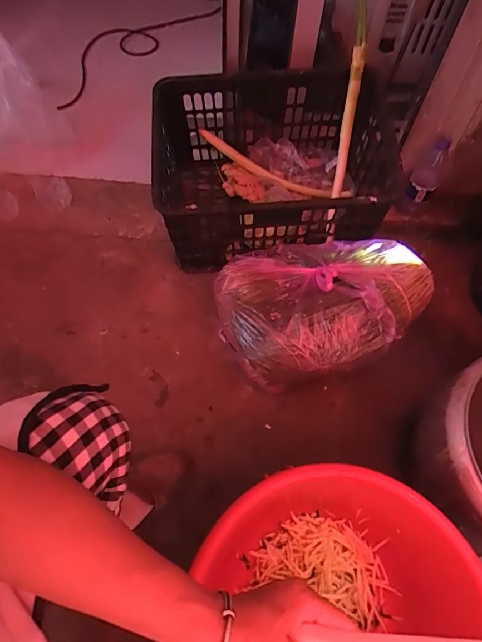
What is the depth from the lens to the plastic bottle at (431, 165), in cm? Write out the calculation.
Edge pixels: (448, 136), (412, 200)
Physical span parallel to the image plane ~ 16.6 cm
Span in pixels = sqrt((448 - 412)**2 + (200 - 136)**2) = 73 px
Focal length ~ 410 px
Distance = focal length * physical span / span in pixels = 410 * 16.6 / 73 = 93.2 cm
